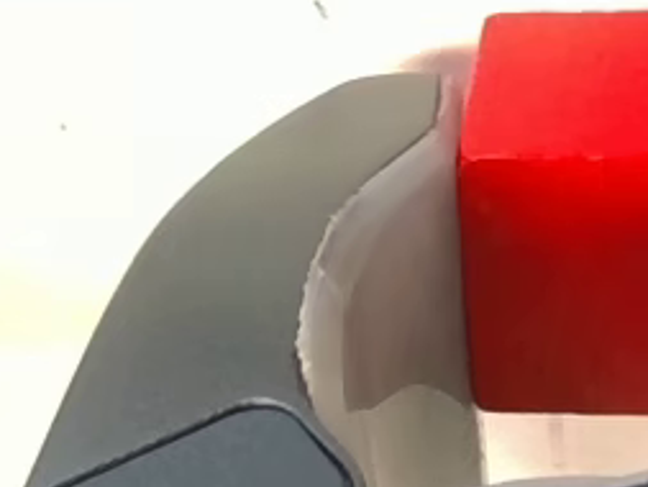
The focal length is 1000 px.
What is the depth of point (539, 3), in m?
0.133
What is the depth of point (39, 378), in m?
0.190
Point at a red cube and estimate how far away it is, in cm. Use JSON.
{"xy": [628, 203], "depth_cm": 10.4}
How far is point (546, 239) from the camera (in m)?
0.107
